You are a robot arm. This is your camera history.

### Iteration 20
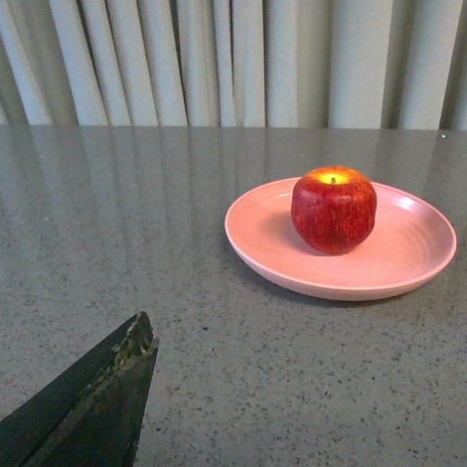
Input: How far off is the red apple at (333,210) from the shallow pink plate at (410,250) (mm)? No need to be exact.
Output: 91

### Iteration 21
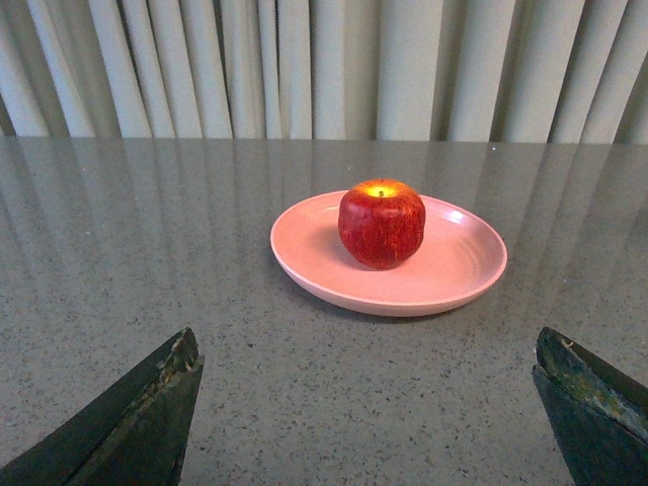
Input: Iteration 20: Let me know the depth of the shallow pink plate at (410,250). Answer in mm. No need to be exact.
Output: 345
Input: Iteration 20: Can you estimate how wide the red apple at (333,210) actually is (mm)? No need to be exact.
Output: 67
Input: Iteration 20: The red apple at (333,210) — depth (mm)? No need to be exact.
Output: 303
